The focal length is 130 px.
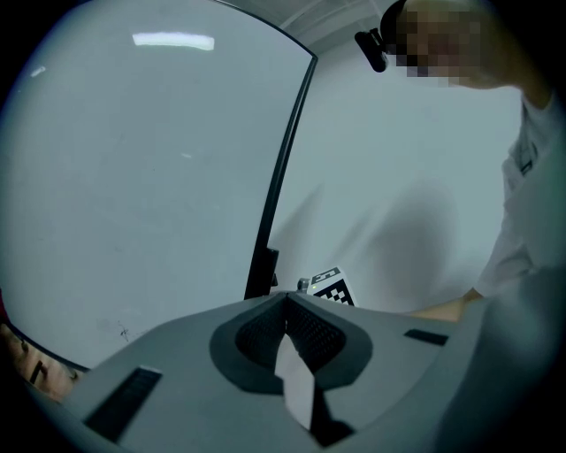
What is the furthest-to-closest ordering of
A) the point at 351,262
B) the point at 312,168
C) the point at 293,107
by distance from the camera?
the point at 312,168
the point at 351,262
the point at 293,107

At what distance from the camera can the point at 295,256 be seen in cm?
64.6

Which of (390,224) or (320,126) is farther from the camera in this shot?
(320,126)

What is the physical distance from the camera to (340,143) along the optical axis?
0.588 metres

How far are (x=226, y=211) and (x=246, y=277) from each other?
11.2 cm

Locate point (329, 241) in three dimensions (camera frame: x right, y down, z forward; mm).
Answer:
(191, 63, 538)

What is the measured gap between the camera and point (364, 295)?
392 millimetres

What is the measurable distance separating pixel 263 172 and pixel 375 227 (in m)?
0.427

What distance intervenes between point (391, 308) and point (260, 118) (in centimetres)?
60.7

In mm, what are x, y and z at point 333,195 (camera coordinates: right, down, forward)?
(224, -139, 566)

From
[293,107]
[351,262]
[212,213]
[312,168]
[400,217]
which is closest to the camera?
[212,213]

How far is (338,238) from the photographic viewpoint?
1.684 feet

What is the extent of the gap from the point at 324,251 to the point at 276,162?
1.429ft

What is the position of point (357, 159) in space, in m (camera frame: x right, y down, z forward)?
(0.327, -0.294, 0.509)

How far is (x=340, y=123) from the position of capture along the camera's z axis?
23.64 inches

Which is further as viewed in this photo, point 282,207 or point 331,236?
point 282,207

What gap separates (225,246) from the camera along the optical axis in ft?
0.613

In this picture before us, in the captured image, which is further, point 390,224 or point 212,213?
point 390,224

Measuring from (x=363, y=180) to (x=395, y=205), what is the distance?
0.168m

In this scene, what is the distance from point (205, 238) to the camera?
172 millimetres

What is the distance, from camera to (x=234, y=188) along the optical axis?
185 mm

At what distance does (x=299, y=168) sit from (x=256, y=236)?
2.192ft

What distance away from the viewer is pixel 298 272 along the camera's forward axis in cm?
61.1
